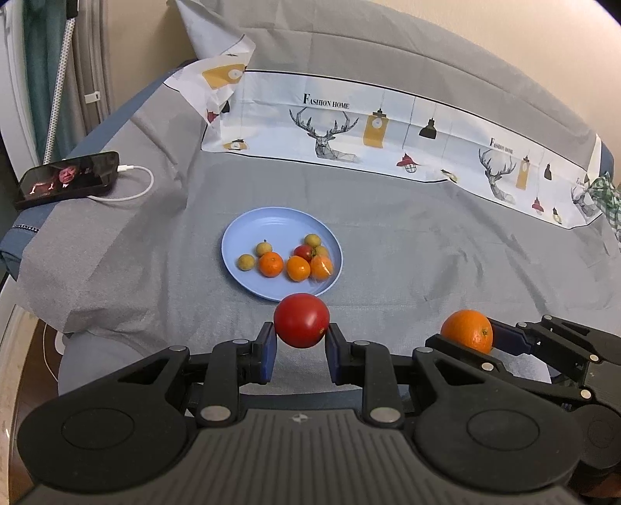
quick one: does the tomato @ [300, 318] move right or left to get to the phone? Left.
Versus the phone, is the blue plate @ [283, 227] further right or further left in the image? Right.
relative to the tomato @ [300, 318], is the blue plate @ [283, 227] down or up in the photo Up.
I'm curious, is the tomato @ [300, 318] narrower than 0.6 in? No.
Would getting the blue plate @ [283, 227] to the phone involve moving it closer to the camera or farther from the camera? Closer.
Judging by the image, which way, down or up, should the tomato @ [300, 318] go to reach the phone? Up.
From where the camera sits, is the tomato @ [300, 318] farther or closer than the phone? Closer.
